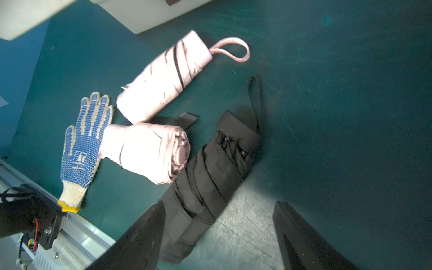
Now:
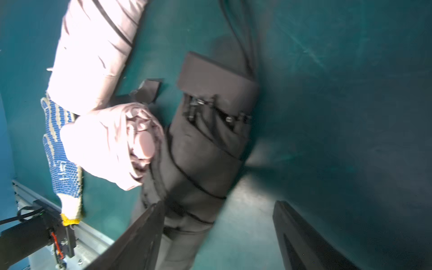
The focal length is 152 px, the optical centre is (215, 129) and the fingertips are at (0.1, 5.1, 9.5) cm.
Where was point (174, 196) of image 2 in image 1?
[201, 190]
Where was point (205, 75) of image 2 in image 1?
[234, 126]
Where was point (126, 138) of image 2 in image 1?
[172, 148]
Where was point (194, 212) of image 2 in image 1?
[208, 205]
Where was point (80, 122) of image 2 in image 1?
[135, 128]
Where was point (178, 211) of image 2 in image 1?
[201, 201]
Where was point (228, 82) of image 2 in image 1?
[247, 133]
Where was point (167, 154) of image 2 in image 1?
[202, 164]
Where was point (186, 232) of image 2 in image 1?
[201, 219]
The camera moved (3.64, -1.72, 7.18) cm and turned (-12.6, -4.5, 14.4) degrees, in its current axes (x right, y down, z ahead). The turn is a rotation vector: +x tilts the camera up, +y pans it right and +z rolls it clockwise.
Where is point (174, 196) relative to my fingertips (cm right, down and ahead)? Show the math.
Match in image 1: (201, 190)
Lens distortion: small
Without the rotation = (201, 190) rotated by (12.6, 4.5, -14.4) degrees = (224, 154)
Disparity in x = 224 - 174 = 50 px
Pixels from centre = 224 - 215 = 9 px
Depth = (focal length * move right - pixels from centre * move ahead) / disparity = (152 * 3.64 - 9 * 7.18) / 50 = (553.28 - 64.62) / 50 = 488.66 / 50 = 9.8 cm
Right of the camera ~ -2.6 cm
Down from the camera ~ 4.0 cm
Offset = (right, down, depth) - fingertips = (-2.6, 4.0, 9.8) - (0.1, 5.1, 9.5) = (-2.7, -1.1, 0.3) cm
Between the fingers? maybe
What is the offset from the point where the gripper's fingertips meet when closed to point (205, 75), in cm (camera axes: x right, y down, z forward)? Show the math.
Match in image 1: (234, 126)
Lens distortion: small
Without the rotation = (234, 126) rotated by (12.6, 4.5, -14.4) degrees = (241, 85)
Disparity in x = 241 - 205 = 36 px
Pixels from centre = 241 - 215 = 26 px
Depth = (focal length * move right - pixels from centre * move ahead) / disparity = (152 * 3.64 - 26 * 7.18) / 36 = (553.28 - 186.68) / 36 = 366.6 / 36 = 10.2 cm
Right of the camera ~ -0.7 cm
Down from the camera ~ -3.4 cm
Offset = (right, down, depth) - fingertips = (-0.7, -3.4, 10.2) - (0.1, 5.1, 9.5) = (-0.8, -8.5, 0.7) cm
Between the fingers? no
